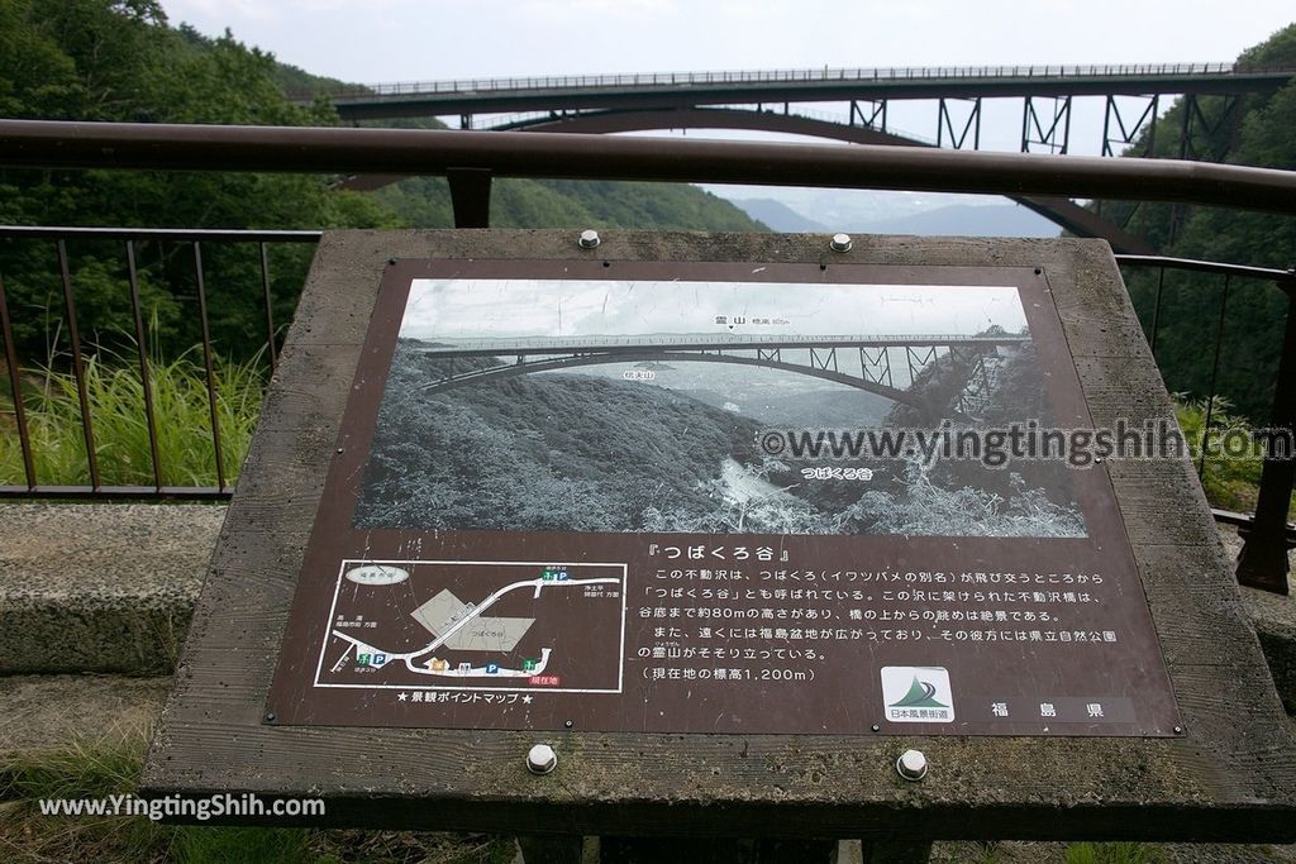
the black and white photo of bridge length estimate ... 74 centimetres
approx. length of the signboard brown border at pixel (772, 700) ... 85 centimetres
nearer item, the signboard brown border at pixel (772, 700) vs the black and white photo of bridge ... The signboard brown border
